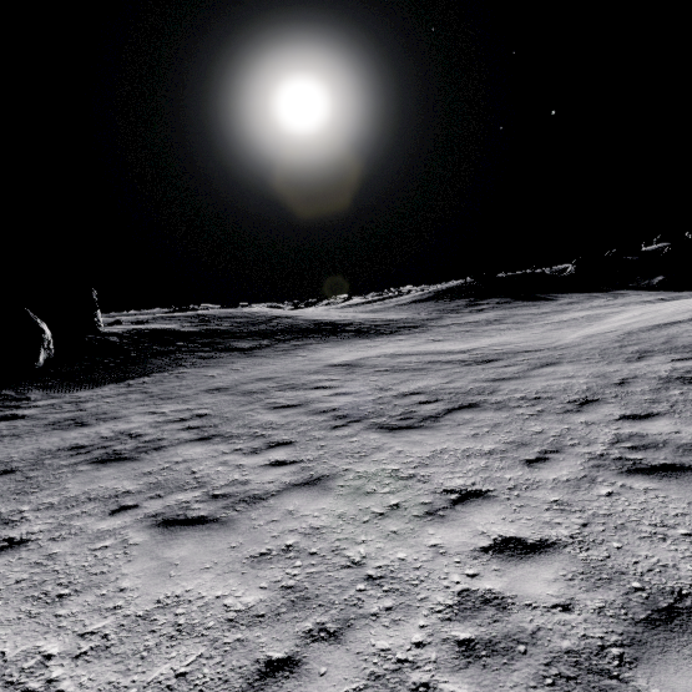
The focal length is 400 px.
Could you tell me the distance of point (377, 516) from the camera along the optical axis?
4602 mm

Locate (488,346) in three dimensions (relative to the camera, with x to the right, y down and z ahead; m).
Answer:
(5.74, 0.01, 16.14)

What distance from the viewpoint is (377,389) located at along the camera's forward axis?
11.4 m

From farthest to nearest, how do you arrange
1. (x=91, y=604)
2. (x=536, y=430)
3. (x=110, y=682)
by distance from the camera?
(x=536, y=430)
(x=91, y=604)
(x=110, y=682)

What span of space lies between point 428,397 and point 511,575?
21.9 ft

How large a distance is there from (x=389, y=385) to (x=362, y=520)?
23.8 feet

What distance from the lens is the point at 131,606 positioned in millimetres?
3627

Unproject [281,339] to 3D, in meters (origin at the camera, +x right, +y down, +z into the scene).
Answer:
(-3.84, -0.35, 23.61)

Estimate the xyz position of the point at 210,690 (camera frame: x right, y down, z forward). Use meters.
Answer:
(-0.89, 2.27, 2.67)

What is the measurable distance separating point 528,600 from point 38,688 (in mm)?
3597

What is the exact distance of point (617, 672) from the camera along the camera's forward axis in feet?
7.94

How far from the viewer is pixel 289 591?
354 cm

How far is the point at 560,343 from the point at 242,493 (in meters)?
12.7

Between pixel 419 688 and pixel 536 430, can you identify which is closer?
pixel 419 688

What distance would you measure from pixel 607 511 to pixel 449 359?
1059 cm

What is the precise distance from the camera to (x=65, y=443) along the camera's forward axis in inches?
390

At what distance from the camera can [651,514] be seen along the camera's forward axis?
3903mm

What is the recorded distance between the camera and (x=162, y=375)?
1753 cm

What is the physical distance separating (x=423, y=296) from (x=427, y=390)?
33.3 meters

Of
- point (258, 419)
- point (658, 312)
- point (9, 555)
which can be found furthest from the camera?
point (658, 312)

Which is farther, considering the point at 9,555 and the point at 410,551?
the point at 9,555

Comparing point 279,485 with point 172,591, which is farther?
point 279,485

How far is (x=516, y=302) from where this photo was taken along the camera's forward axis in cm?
3212
